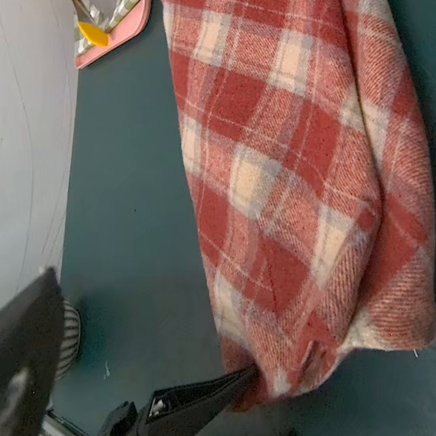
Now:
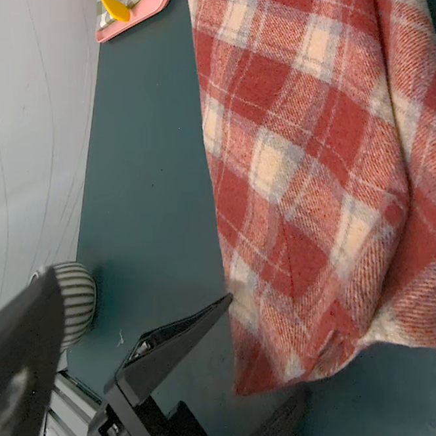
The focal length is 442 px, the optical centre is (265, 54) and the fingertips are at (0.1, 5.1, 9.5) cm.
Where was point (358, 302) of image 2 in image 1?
[333, 310]
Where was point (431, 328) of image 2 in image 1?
[406, 331]
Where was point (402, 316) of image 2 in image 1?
[377, 320]
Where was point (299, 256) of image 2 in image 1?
[280, 270]
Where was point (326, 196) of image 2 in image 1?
[304, 208]
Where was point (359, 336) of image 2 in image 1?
[337, 344]
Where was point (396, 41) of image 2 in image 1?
[363, 51]
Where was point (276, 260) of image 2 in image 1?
[258, 276]
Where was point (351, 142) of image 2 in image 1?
[325, 153]
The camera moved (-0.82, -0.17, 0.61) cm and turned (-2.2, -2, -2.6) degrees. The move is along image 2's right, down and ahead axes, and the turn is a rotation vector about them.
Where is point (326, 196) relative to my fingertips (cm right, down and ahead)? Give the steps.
In image 1: (304, 208)
Lens distortion: small, but non-square pixels can throw off triangulation
Depth ≈ 28.9 cm
Right of the camera ≈ 4.0 cm
Down from the camera ≈ 8.7 cm
Offset = (right, down, depth) - fingertips = (4.0, 8.7, 28.9) - (0.1, 5.1, 9.5) = (3.9, 3.6, 19.4) cm
Is that point where the fingertips would close? no
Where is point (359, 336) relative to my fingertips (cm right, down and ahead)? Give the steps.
In image 1: (337, 344)
Lens distortion: small, but non-square pixels can throw off triangulation
Depth ≈ 23.8 cm
Right of the camera ≈ 5.1 cm
Down from the camera ≈ 14.2 cm
Offset = (right, down, depth) - fingertips = (5.1, 14.2, 23.8) - (0.1, 5.1, 9.5) = (5.0, 9.1, 14.3) cm
Is that point where the fingertips would close? no
